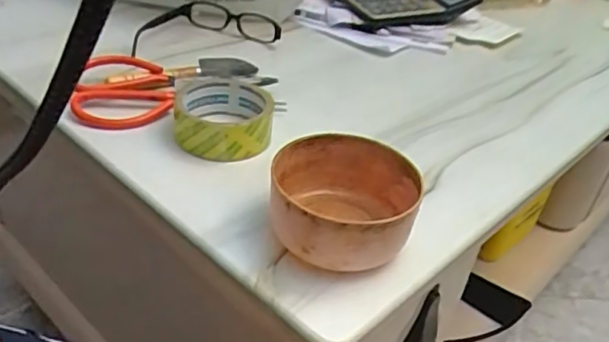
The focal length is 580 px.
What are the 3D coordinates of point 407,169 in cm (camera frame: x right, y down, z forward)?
(7.9, -0.1, 44.4)

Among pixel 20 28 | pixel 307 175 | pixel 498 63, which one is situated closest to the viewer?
pixel 307 175

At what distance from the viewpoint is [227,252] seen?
42.3cm

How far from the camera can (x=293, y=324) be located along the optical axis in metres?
0.389

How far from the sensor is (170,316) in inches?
40.16

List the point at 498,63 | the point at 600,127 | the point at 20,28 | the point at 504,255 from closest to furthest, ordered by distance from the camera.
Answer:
1. the point at 20,28
2. the point at 600,127
3. the point at 498,63
4. the point at 504,255

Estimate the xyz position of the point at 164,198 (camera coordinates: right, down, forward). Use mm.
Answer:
(-111, 21, 461)

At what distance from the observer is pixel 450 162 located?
1.841 ft

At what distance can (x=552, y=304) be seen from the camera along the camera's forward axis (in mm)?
1106

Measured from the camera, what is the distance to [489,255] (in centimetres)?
98.6

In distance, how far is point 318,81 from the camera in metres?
0.710

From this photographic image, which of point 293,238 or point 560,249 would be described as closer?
point 293,238

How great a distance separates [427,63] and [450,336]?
14.73 inches

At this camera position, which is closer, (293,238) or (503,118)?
(293,238)

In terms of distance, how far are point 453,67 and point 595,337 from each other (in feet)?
2.098

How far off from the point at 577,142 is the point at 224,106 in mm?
373

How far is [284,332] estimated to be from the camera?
42.2 cm

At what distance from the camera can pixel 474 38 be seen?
0.816 m

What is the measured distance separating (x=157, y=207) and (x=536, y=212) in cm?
72.2

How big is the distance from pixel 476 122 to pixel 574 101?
0.156 metres

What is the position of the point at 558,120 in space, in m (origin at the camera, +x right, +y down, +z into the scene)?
(0.280, -0.056, 0.639)

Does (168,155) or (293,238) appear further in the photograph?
(168,155)

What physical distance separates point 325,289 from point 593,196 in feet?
2.832
